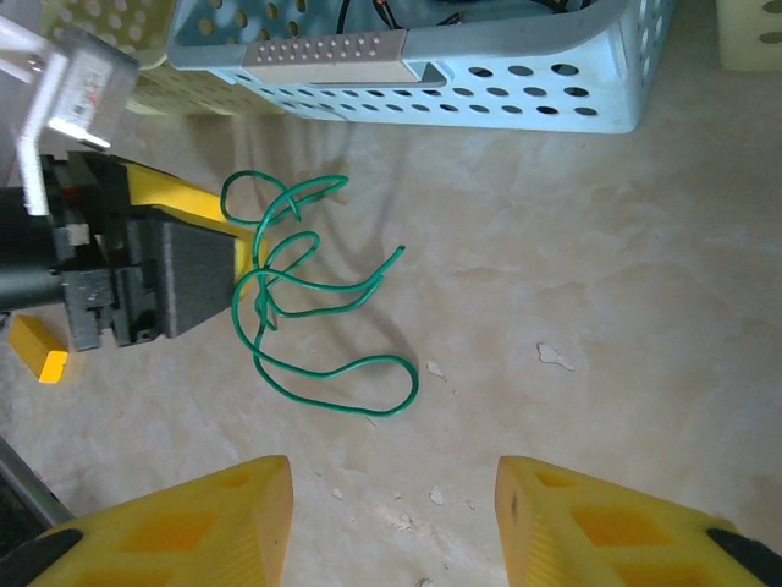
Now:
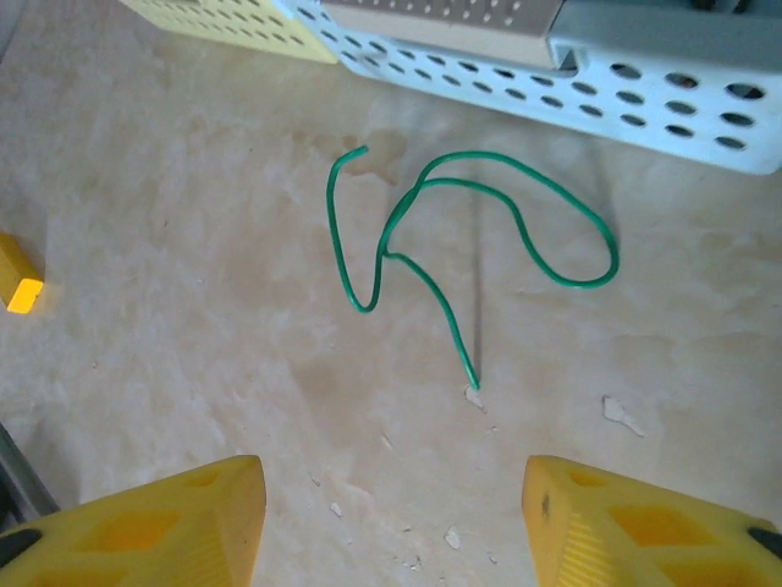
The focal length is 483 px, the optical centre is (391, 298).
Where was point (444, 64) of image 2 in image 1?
[357, 95]
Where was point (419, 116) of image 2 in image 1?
[358, 143]
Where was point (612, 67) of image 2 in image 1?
[470, 71]
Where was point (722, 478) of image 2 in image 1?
[642, 391]
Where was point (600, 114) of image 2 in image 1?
[487, 109]
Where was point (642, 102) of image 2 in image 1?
[507, 93]
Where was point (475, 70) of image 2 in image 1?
[382, 95]
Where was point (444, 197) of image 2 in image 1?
[387, 205]
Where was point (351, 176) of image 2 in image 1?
[309, 204]
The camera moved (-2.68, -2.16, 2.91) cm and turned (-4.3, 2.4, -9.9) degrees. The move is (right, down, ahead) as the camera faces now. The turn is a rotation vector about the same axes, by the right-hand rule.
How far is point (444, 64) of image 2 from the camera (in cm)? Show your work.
Same point in image 1: (357, 95)
Lens distortion: small
Without the rotation = (357, 95) rotated by (4.3, -2.4, 9.9) degrees = (375, 46)
Disparity in x = 375 − 444 = -69 px
Pixels from centre = 375 − 391 = -16 px
Depth = (focal length × move right − pixels from centre × move ahead) / disparity = (483 × (-2.68) − (-16) × 2.91) / (-69) = (-1294.44 − (-46.56)) / (-69) = -1247.88 / (-69) = 18.1 cm
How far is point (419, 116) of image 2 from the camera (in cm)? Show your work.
Same point in image 1: (358, 143)
Lens distortion: small
Without the rotation = (358, 143) rotated by (4.3, -2.4, 9.9) degrees = (368, 96)
Disparity in x = 368 − 419 = -51 px
Pixels from centre = 368 − 391 = -23 px
Depth = (focal length × move right − pixels from centre × move ahead) / disparity = (483 × (-2.68) − (-23) × 2.91) / (-51) = (-1294.44 − (-66.93)) / (-51) = -1227.51 / (-51) = 24.1 cm
